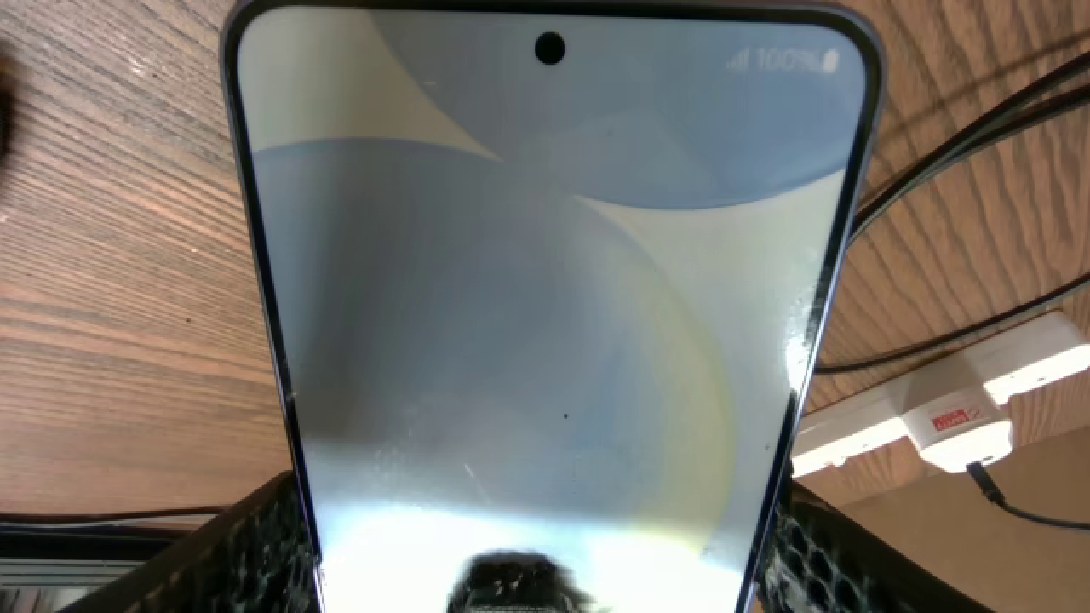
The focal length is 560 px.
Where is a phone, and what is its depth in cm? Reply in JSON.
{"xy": [550, 177], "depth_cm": 6.4}
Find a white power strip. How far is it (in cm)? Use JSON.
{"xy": [1039, 351], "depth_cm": 31.8}
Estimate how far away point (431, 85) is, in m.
0.060
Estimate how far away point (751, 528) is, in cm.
8.5
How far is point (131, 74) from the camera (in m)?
0.121
